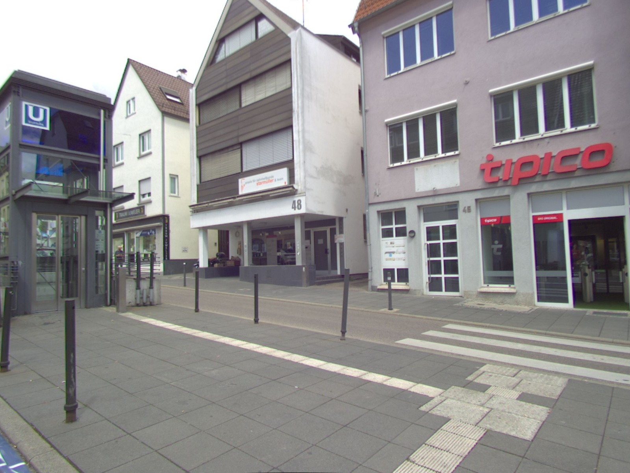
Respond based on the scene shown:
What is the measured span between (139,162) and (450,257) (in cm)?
1935

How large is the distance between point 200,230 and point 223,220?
2.20 m

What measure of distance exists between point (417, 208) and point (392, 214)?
101 centimetres

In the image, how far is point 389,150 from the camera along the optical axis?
1344 centimetres

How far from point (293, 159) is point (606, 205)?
1054cm

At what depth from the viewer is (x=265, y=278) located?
16.8 meters

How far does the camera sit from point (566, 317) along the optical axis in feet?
29.2

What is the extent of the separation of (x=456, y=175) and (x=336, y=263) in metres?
7.57

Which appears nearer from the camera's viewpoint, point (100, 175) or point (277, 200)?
point (100, 175)

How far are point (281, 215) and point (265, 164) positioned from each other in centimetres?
265

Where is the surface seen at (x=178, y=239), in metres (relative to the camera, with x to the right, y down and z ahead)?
(-8.10, 0.14, 22.99)

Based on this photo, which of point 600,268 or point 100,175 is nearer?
point 100,175

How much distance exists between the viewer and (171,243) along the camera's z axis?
22575 millimetres

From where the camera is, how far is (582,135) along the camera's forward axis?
9989 millimetres

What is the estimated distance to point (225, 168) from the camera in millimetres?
19103

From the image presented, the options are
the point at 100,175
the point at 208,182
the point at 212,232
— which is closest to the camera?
the point at 100,175

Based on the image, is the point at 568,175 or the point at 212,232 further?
the point at 212,232

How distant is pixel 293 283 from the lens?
51.9 ft

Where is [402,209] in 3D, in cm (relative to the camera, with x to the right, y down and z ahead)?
(289, -88, 1322)

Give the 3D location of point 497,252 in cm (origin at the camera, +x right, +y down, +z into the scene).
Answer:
(515, 45, 1138)

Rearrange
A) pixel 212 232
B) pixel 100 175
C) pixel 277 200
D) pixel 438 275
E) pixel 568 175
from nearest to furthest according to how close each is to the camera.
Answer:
pixel 100 175 → pixel 568 175 → pixel 438 275 → pixel 277 200 → pixel 212 232

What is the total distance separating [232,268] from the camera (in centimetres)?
2101

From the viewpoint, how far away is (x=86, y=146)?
9718 mm
